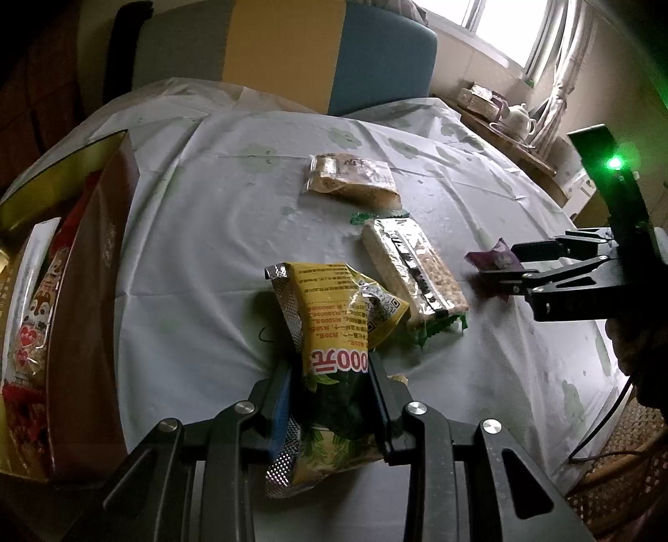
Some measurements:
[request] Tell me how much more distant the spot at pixel (236, 258) is than the spot at pixel (153, 471). I need it in inches. A rough figure will do. Number only.
[reply] 5
[request] Where along the depth axis is the spot at pixel (223, 358), counting from the camera, in inches? A rough figure will do. Number only.
[reply] 5
[request] Which is at less depth: the spot at pixel (468, 350) or the spot at pixel (262, 368)?
[reply] spot at pixel (262, 368)
[request] What is the depth value of the spot at pixel (302, 170), in inches? A rough figure will do. Number only.
[reply] 9
[request] Depth estimate for the spot at pixel (167, 133), please. I need it in inches. A rough figure will do. Number only.
[reply] 10
[request] Checking: how far is the spot at pixel (468, 350) from the spot at pixel (153, 471), in inches? A rough figure will do. Number only.
[reply] 7
[request] Please estimate how far the spot at pixel (167, 133) lies from the spot at pixel (223, 358). I need it in inches. A rough figure will do. Number only.
[reply] 13
